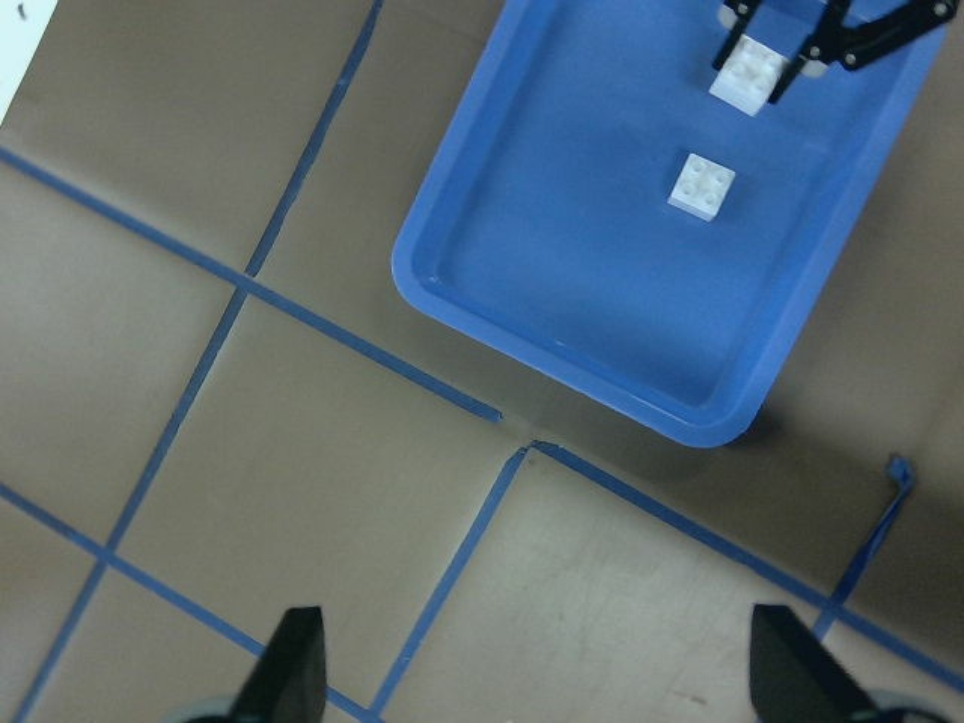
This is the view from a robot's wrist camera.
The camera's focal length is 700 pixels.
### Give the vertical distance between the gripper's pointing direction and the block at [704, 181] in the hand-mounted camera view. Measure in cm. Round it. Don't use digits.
up by fourteen centimetres

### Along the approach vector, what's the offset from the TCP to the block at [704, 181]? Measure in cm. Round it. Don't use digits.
thirty-three centimetres

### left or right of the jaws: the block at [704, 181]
right

